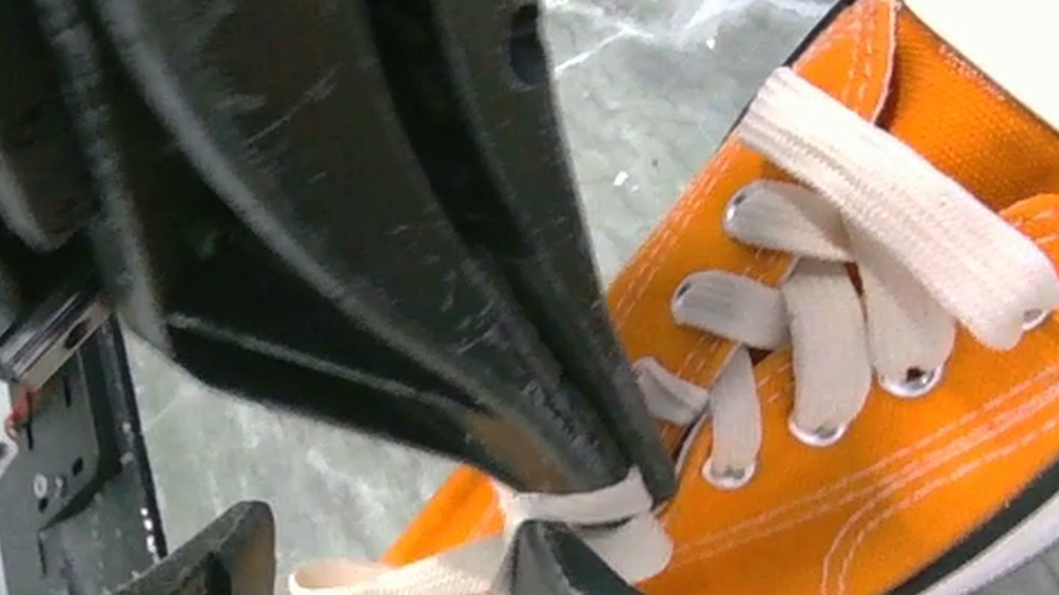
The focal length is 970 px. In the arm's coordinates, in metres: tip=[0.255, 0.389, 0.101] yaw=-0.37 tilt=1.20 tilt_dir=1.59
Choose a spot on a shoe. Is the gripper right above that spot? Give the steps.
Shoe: pixel (993, 259)
Where the gripper would land: (694, 538)
Offset right in the image ≈ 0.078 m
Offset up in the image ≈ 0.032 m
Image right, in the arm's axes = (cos(yaw), sin(yaw)) = (cos(-0.37), sin(-0.37)) = (0.932, -0.362)
Image up, in the arm's axes = (-sin(yaw), cos(yaw)) = (0.362, 0.932)
Move = offset right · image right + offset up · image up = 0.078 · (0.932, -0.362) + 0.032 · (0.362, 0.932) = (0.084, 0.002) m
New position = tip + move = (0.255, 0.389) + (0.084, 0.002) = (0.339, 0.391) m
Length of the move = √(0.084² + 0.002²) = 0.084 m
Lined up (within 0.02 m)? 0.084 ≥ 0.02, so no
